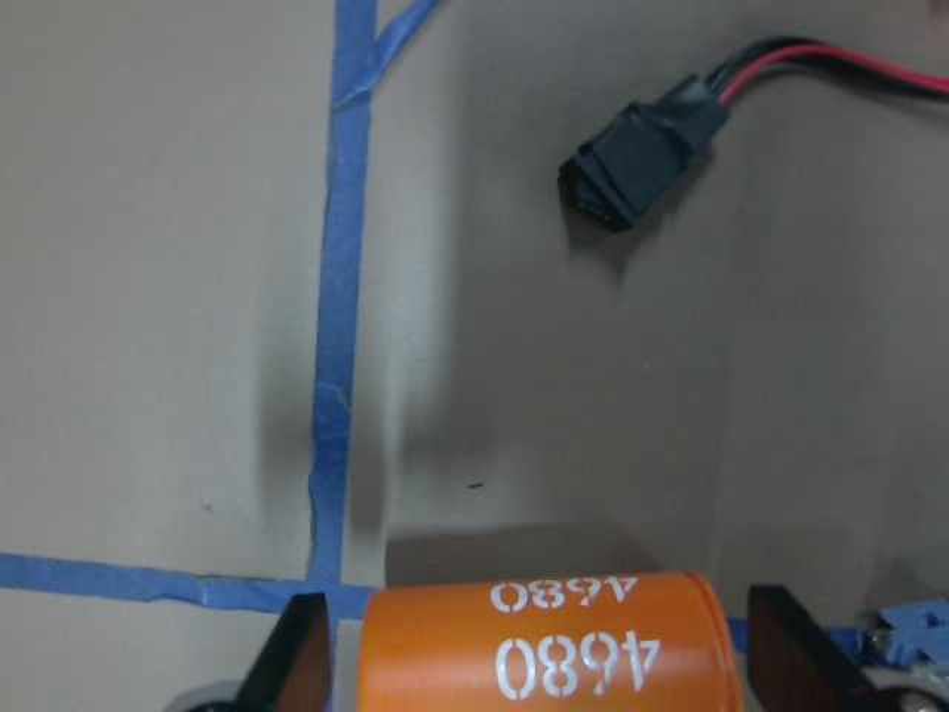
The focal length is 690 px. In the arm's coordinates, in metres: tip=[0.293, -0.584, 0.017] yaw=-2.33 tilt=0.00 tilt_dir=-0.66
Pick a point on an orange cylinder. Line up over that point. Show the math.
Orange cylinder: pixel (541, 623)
Going straight down, the gripper lands at: (532, 605)
Error right in the image ≈ 0.002 m
Error up in the image ≈ 0.001 m
Image right, in the arm's axes = (cos(yaw), sin(yaw)) = (cos(-2.33), sin(-2.33)) = (-0.688, -0.725)
Image up, in the arm's axes = (-sin(yaw), cos(yaw)) = (0.725, -0.688)
Move = error right × image right + error up × image up = 0.002 × (-0.688, -0.725) + 0.001 × (0.725, -0.688) = (-0.001, -0.002) m
New position = tip + move = (0.293, -0.584) + (-0.001, -0.002) = (0.292, -0.586) m
Length of the move = √((-0.001)² + (-0.002)²) = 0.002 m
Lined up already (within 0.02 m)? 0.002 < 0.02, so yes
